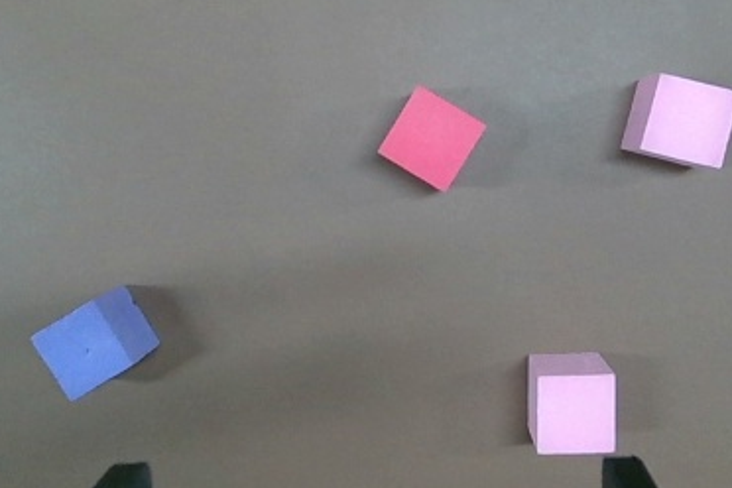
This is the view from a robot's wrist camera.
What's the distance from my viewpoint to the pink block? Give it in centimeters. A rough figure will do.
58

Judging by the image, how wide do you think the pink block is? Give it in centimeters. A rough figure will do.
7

